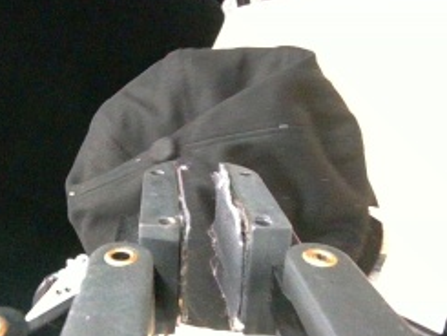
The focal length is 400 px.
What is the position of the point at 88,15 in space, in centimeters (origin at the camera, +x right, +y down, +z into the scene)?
(-39.9, -45.1, 112.4)

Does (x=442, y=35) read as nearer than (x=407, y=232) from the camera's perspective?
No

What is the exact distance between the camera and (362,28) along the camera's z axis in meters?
0.507

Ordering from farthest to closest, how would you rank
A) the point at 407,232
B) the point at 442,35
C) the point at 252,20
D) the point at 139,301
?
1. the point at 252,20
2. the point at 442,35
3. the point at 407,232
4. the point at 139,301

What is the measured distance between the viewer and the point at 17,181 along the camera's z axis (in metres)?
1.097

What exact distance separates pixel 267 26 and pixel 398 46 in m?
0.229

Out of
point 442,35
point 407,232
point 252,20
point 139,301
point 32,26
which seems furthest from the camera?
point 32,26

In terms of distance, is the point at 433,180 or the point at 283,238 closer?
the point at 283,238

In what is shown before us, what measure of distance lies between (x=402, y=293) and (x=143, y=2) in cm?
113.4

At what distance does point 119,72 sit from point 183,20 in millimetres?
285

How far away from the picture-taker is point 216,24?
139.1cm

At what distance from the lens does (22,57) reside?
103.7 cm

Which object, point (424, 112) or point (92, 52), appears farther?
point (92, 52)

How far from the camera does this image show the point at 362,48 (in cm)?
49.5

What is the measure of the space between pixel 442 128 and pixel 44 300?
38.1cm

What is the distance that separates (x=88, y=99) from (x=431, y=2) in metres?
0.955

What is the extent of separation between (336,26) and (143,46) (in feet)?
2.758

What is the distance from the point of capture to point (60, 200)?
119.0cm

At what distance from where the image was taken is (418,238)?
37.1 centimetres

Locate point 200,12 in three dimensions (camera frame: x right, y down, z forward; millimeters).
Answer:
(-84, -528, 1344)

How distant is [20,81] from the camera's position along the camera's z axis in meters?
1.047

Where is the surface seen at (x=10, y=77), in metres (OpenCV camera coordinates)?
(-0.594, -0.253, 1.027)

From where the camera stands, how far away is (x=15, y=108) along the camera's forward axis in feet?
3.455
